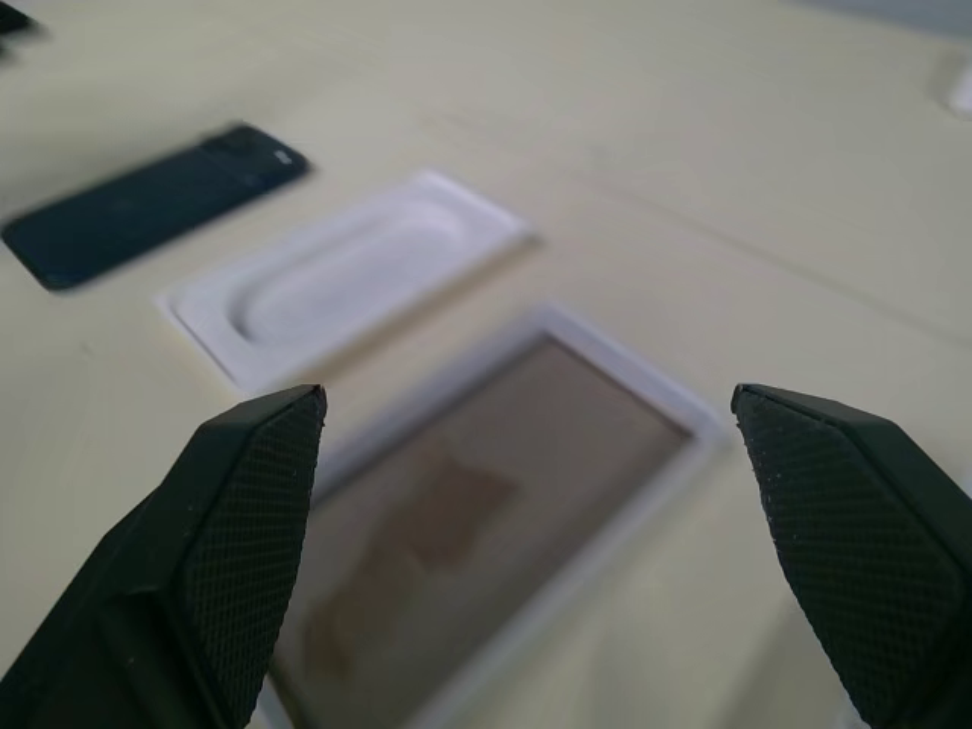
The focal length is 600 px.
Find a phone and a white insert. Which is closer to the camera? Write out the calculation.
Phone: at (102, 242), depth ~ 31.9 cm
White insert: at (284, 307), depth ~ 28.3 cm
Depths: 28.3 < 31.9
Answer: white insert
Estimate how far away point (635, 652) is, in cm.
17.1
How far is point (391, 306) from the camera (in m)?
0.280
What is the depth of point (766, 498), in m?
0.095
